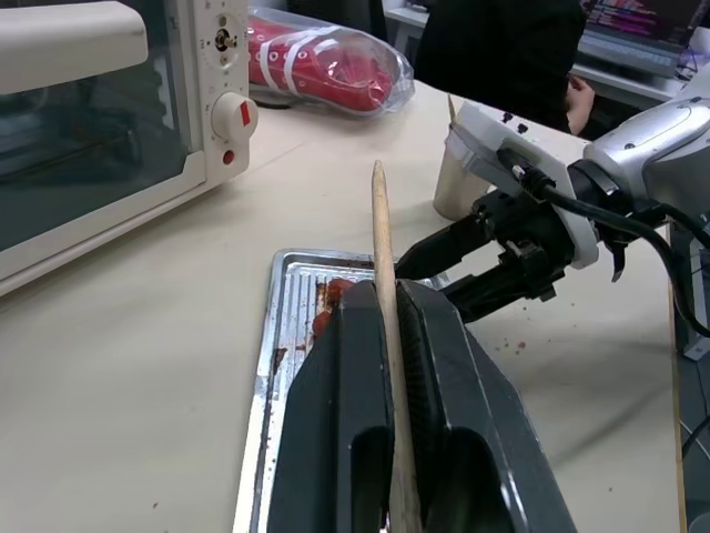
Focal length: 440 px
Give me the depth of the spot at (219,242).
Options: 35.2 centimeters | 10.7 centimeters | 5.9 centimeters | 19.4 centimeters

35.2 centimeters

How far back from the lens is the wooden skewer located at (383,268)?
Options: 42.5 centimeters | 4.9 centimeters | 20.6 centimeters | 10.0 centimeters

10.0 centimeters

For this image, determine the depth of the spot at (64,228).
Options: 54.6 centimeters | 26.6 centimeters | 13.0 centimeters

26.6 centimeters

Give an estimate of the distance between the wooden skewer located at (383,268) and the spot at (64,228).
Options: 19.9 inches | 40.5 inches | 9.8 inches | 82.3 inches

9.8 inches

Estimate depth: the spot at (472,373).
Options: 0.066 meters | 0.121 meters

0.066 meters

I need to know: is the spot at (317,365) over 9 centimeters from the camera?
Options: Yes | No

No

